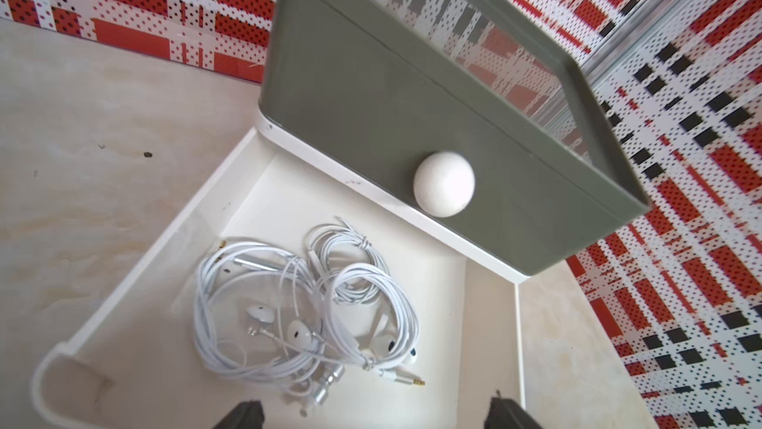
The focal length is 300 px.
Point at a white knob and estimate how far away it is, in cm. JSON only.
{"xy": [445, 178], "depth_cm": 13.3}
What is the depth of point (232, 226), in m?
0.189
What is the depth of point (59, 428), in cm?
16.8
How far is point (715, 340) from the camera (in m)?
0.426
